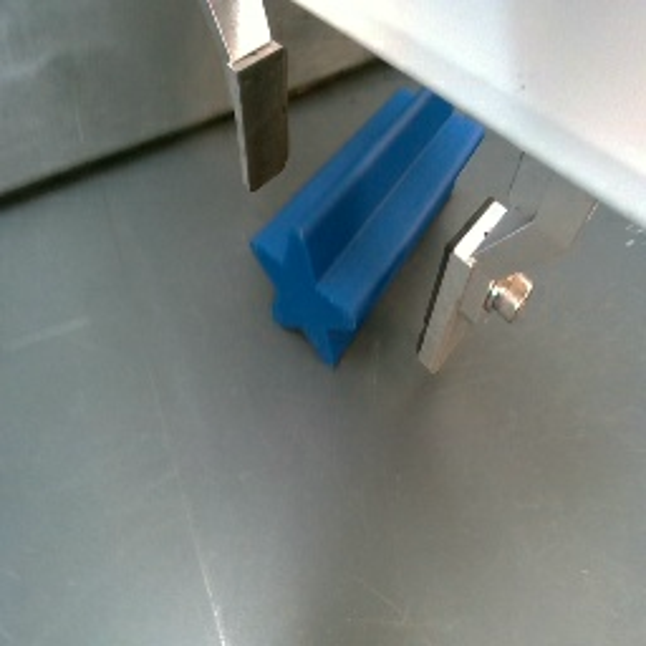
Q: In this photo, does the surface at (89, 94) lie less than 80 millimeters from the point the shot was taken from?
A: No
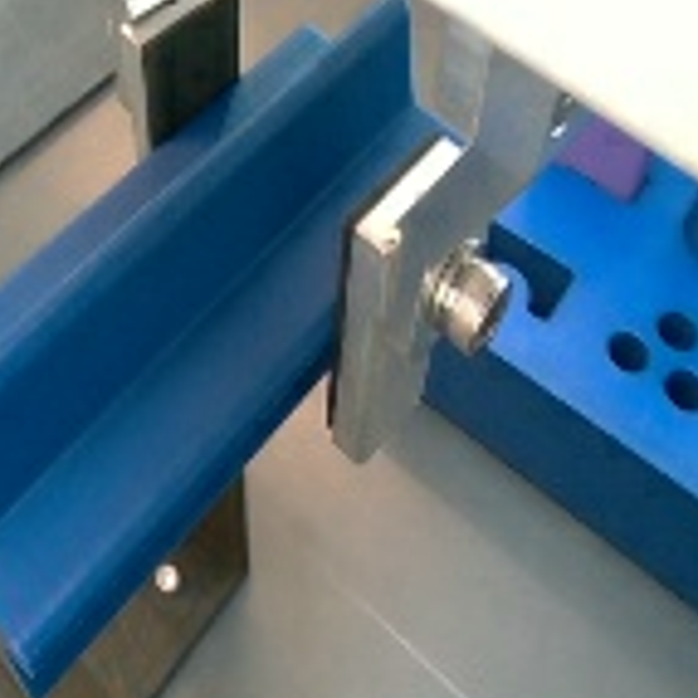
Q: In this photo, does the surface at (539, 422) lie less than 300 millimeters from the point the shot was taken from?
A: No
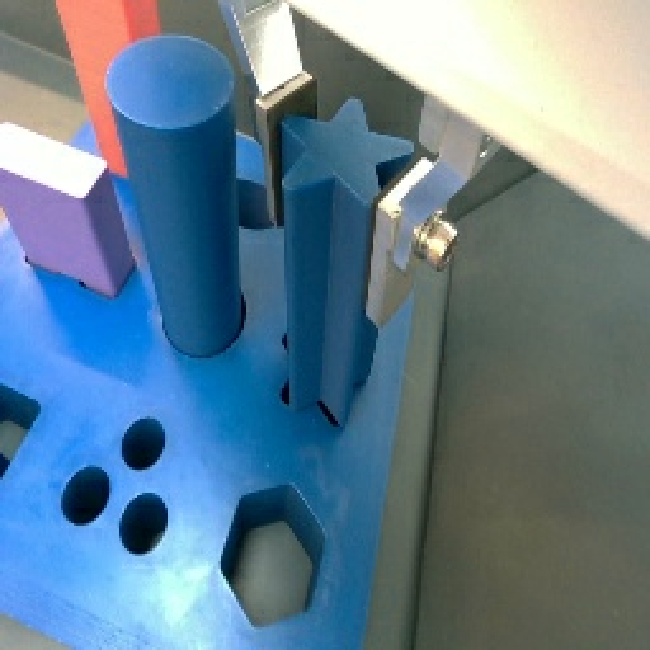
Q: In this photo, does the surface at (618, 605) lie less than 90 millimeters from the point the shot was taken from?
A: No
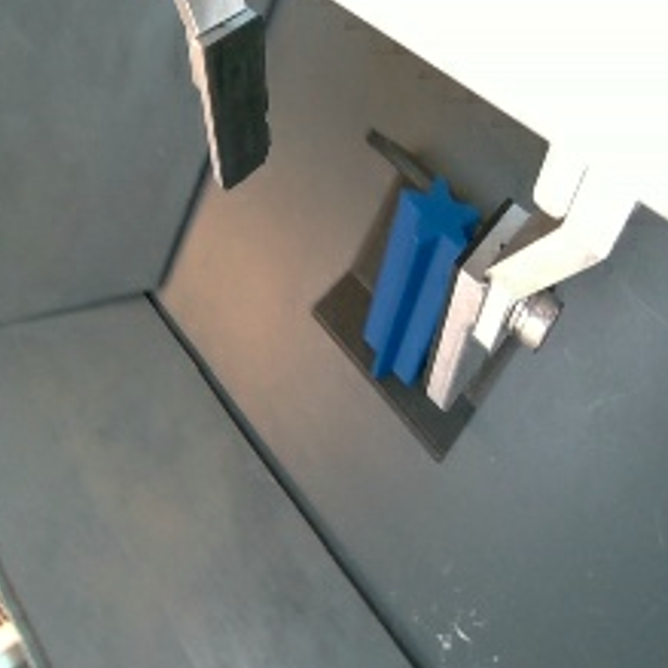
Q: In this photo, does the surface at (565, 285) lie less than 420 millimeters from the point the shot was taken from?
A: Yes
